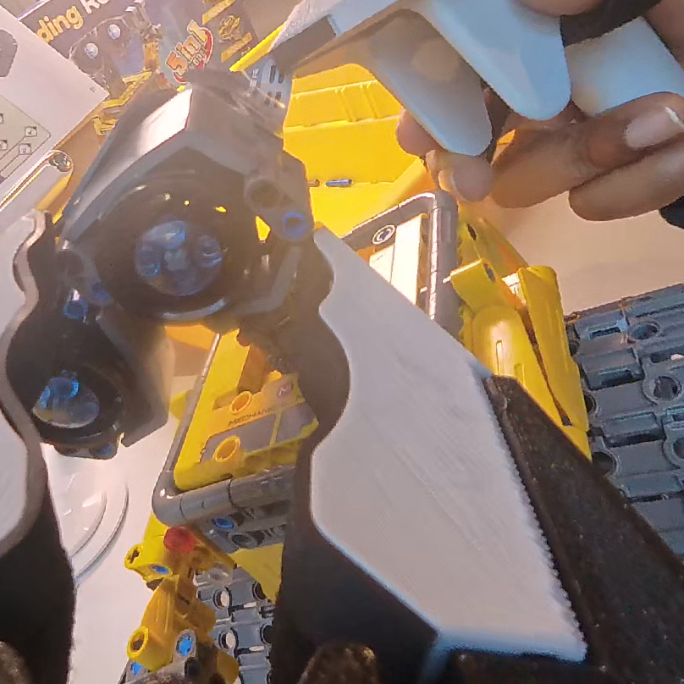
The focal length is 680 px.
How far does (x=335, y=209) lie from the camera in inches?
20.24

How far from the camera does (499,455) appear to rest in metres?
0.089

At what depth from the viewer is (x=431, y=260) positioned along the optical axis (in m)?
0.171

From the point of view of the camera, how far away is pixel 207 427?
0.536 ft

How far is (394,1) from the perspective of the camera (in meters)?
0.160

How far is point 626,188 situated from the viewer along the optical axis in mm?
234

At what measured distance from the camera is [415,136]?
0.688 ft

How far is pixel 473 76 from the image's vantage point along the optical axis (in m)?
0.207

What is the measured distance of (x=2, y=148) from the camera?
0.291m

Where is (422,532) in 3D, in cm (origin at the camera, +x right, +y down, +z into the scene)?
(0.7, 2.0, 7.7)
